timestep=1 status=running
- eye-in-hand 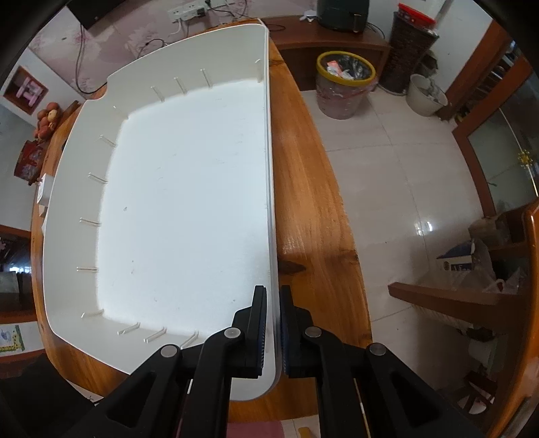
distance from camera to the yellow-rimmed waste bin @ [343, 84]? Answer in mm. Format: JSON {"answer_mm": 642}
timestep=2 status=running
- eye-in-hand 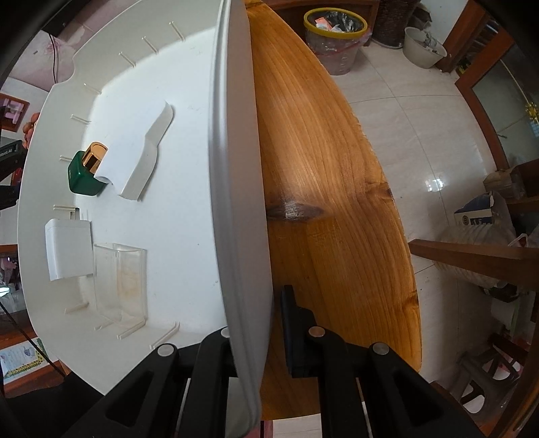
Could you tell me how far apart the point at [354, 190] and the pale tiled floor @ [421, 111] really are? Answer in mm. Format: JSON {"answer_mm": 1043}
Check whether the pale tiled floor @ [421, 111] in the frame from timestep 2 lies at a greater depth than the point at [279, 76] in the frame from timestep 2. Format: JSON {"answer": true}
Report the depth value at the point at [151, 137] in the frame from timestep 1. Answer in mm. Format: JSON {"answer_mm": 211}
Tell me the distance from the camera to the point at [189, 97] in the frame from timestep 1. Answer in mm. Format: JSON {"answer_mm": 215}
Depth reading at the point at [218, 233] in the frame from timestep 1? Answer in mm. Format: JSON {"answer_mm": 180}
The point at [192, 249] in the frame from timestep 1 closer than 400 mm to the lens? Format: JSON {"answer": true}
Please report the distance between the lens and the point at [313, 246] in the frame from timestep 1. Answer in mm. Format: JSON {"answer_mm": 184}
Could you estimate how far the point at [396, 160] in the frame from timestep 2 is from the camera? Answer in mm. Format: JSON {"answer_mm": 711}
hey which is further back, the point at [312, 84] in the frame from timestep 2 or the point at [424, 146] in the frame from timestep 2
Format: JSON {"answer": "point at [424, 146] in the frame from timestep 2"}
